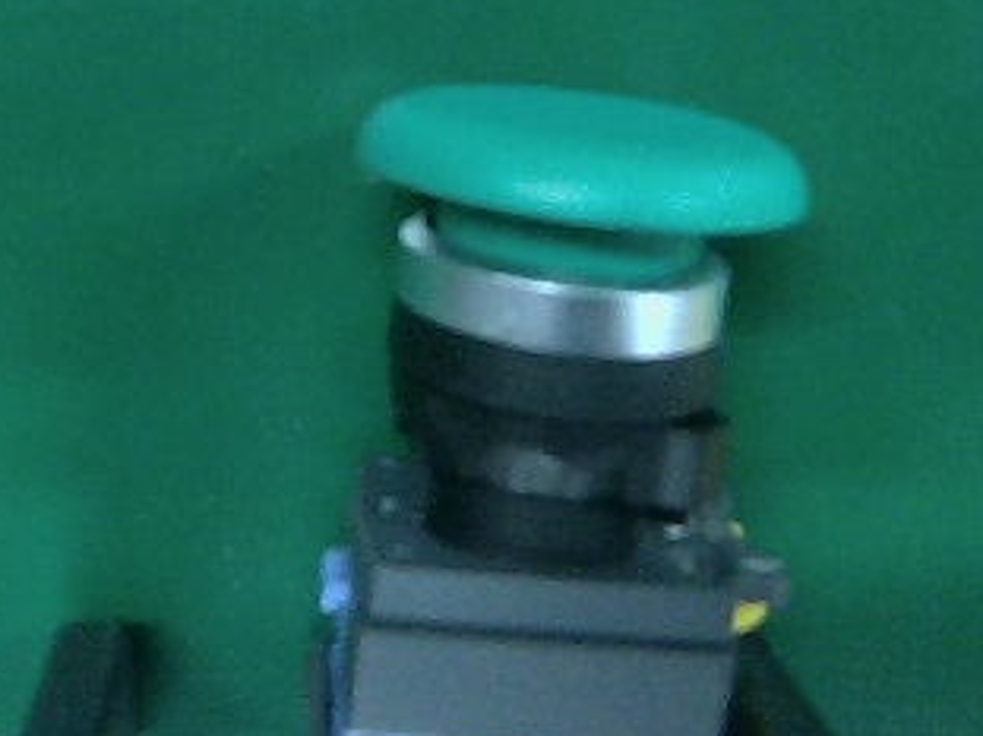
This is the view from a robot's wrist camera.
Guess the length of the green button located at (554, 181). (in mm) 42 millimeters
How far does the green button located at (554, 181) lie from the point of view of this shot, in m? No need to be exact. 0.12 meters
